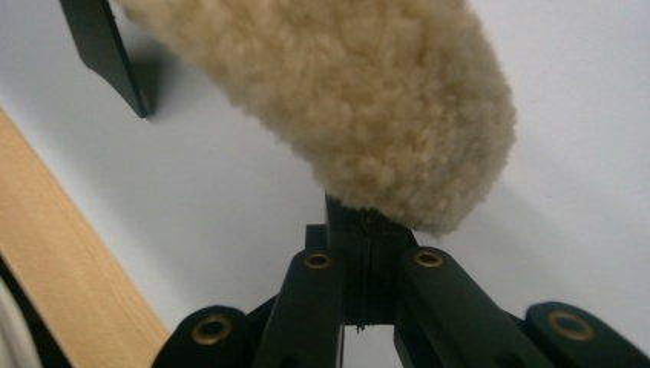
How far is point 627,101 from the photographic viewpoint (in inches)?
6.08

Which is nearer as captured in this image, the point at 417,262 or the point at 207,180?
the point at 417,262

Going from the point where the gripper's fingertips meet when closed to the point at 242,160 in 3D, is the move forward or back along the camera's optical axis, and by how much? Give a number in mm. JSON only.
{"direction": "forward", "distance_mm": 43}

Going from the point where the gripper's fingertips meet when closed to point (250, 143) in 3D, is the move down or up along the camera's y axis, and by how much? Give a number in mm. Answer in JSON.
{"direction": "up", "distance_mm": 26}

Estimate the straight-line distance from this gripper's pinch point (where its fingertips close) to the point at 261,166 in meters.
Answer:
0.059

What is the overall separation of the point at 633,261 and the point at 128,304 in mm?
229

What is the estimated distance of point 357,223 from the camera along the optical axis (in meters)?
0.083

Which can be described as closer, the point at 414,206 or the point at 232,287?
the point at 414,206

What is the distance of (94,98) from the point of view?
0.168 m

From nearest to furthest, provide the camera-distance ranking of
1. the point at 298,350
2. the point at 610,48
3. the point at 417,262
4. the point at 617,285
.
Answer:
the point at 298,350, the point at 417,262, the point at 617,285, the point at 610,48

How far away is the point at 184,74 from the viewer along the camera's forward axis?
0.551ft

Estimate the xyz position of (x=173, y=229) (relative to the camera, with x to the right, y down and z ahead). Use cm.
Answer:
(-6.8, 2.1, 15.0)

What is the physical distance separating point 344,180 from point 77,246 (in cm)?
16.5

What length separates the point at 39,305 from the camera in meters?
0.167

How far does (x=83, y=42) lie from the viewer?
0.140 m

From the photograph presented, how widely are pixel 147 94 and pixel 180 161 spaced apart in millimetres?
41

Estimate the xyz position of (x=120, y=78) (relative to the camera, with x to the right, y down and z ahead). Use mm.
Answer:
(-87, -45, 141)

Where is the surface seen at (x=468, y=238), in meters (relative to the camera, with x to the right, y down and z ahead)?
(0.062, 0.024, 0.143)

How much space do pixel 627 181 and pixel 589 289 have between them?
0.169ft

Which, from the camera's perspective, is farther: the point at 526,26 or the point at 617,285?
the point at 526,26

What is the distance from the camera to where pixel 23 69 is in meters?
0.174

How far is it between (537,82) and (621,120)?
1.59 inches

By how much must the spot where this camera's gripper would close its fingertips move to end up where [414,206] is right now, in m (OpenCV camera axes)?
(0.014, -0.001, -0.028)

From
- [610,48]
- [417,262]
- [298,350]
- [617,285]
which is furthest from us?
[610,48]

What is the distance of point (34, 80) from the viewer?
17.3 centimetres

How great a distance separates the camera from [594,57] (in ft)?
0.526

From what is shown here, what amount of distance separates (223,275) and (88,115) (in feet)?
0.351
